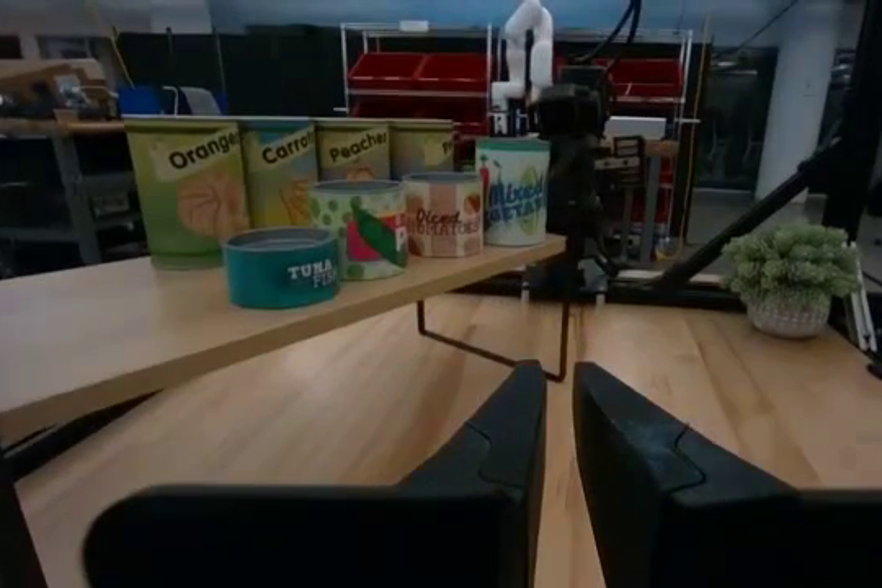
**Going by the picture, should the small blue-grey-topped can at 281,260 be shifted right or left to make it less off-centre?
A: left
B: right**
B

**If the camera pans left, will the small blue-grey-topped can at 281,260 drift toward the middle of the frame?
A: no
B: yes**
B

